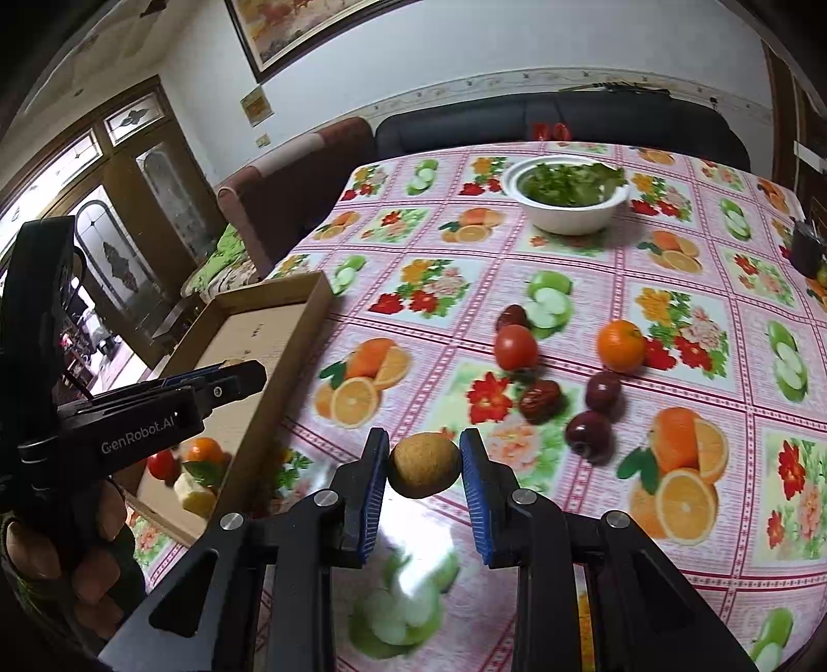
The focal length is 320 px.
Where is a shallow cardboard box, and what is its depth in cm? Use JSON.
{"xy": [271, 323], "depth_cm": 35.0}
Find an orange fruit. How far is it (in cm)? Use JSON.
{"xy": [621, 344], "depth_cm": 17.7}
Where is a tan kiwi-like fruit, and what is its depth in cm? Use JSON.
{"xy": [426, 463], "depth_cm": 10.7}
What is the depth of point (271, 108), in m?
1.608
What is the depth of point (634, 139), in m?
0.832
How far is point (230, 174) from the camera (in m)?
2.303
